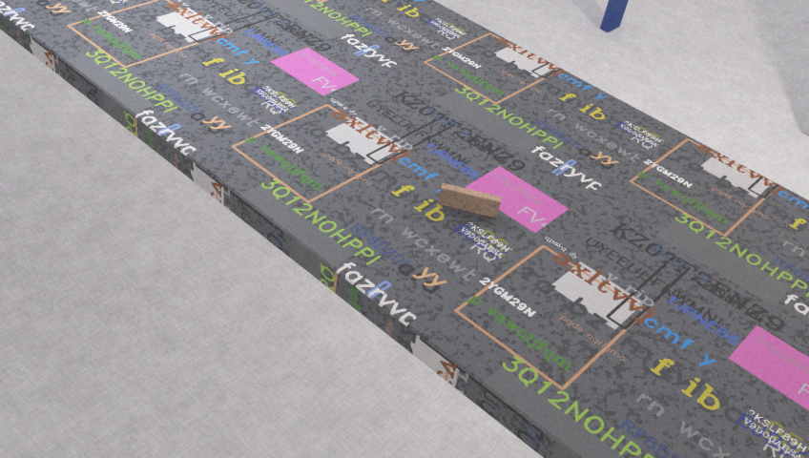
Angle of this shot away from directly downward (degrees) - 50 degrees
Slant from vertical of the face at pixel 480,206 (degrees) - 0 degrees
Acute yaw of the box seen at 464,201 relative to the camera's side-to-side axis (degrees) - 12 degrees
